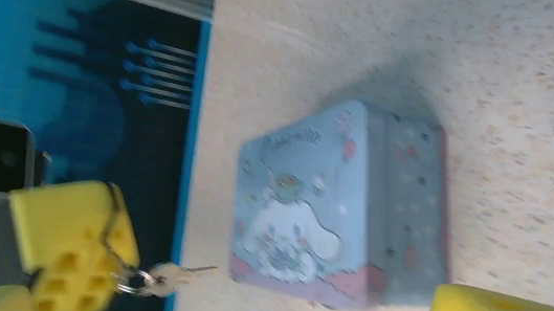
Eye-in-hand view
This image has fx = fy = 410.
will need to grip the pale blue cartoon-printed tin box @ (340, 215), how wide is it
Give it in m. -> Around 0.126 metres.
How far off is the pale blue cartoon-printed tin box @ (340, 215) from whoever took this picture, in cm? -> Around 25.3 centimetres.
